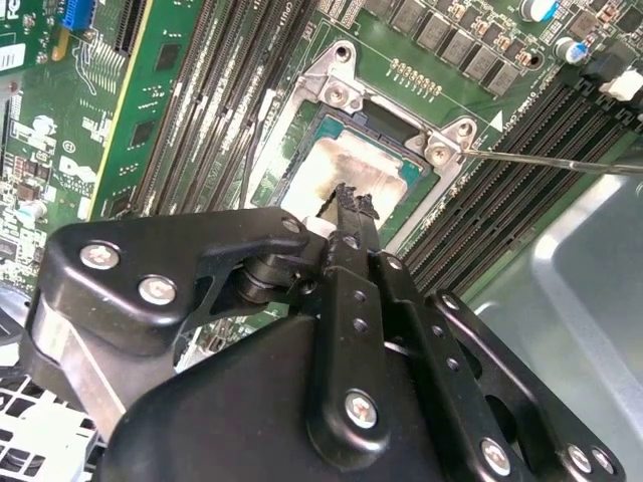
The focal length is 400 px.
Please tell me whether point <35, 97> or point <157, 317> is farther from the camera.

point <35, 97>

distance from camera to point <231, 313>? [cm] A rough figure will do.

10

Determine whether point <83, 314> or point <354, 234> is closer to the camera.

point <83, 314>

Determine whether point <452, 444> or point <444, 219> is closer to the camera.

point <452, 444>

